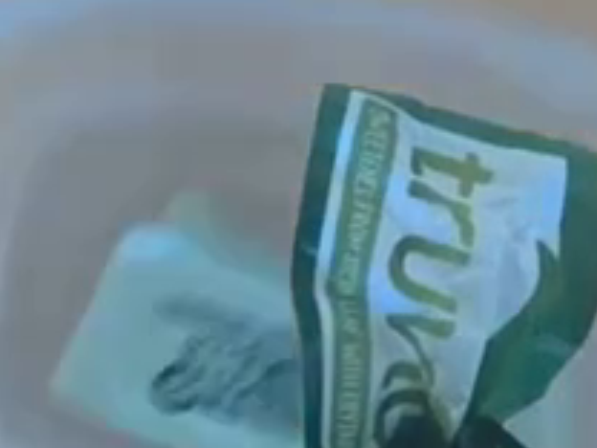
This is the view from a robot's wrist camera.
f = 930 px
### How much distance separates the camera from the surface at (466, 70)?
I'd say 17.1 centimeters.

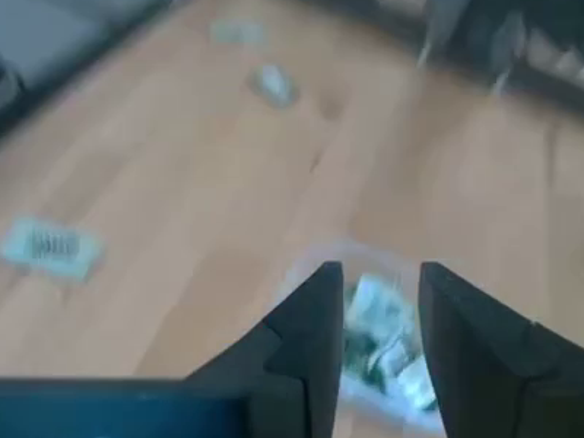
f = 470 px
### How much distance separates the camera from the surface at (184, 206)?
I'd say 38.5 centimeters.

